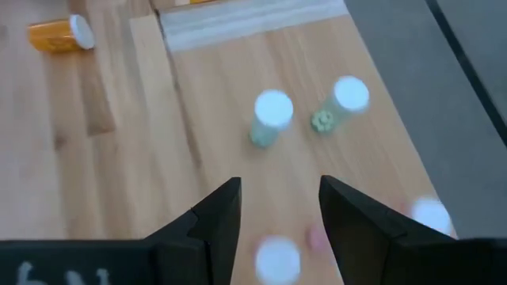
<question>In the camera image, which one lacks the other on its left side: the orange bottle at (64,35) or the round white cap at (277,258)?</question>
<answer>the orange bottle</answer>
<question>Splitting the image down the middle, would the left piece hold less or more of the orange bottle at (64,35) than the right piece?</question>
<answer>more</answer>
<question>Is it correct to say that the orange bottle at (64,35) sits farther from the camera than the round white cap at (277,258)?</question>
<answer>yes</answer>
